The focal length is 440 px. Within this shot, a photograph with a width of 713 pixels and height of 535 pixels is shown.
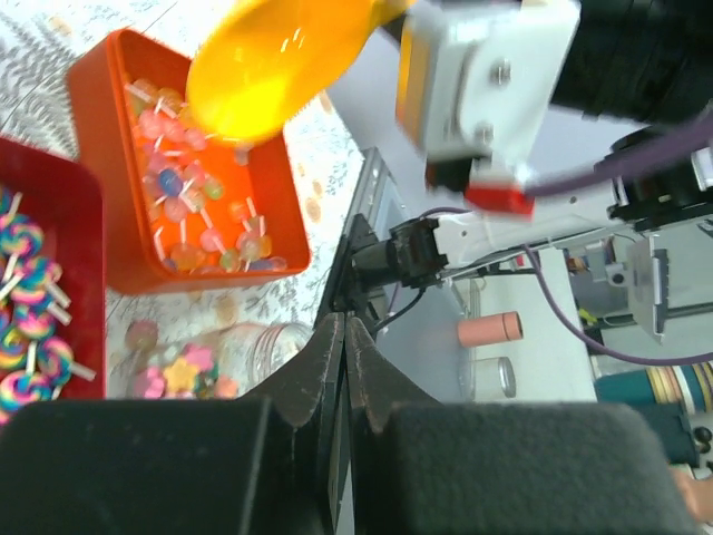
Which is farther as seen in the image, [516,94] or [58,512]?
[516,94]

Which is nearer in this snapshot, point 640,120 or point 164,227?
point 640,120

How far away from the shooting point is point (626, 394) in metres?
2.374

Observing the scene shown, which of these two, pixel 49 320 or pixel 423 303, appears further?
pixel 423 303

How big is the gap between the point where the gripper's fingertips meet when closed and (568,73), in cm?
14.3

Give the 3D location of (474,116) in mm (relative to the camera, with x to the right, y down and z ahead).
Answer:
(40, -49, 138)

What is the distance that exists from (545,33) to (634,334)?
324.8cm

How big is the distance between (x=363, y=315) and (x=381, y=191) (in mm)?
283

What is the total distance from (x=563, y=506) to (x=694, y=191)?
46.5cm

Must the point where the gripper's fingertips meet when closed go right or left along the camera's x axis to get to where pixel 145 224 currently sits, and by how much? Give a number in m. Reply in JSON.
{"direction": "left", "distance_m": 0.129}

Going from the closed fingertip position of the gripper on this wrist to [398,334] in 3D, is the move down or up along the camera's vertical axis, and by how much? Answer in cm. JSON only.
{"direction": "down", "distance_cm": 8.5}

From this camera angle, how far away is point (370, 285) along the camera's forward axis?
612mm

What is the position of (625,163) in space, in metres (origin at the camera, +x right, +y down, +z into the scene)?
(0.082, -0.032, 0.128)

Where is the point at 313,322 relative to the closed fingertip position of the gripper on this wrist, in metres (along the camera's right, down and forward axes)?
(-0.039, 0.042, 0.365)

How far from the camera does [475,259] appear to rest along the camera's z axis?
0.513 metres

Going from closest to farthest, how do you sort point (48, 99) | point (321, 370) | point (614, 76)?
point (321, 370) < point (614, 76) < point (48, 99)

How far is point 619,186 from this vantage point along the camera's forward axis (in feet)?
1.365

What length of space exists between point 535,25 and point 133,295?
0.990 feet

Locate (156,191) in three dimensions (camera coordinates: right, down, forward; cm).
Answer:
(-15.6, -6.5, 35.5)

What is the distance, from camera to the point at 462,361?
97.7 cm

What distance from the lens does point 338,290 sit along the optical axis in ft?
1.864

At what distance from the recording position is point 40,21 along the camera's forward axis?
310mm

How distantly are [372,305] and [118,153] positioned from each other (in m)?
0.418

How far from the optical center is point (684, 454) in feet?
6.676

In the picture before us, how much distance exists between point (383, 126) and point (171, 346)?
597 mm

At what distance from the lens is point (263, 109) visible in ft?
0.707

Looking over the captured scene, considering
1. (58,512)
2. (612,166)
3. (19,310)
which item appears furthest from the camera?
(19,310)
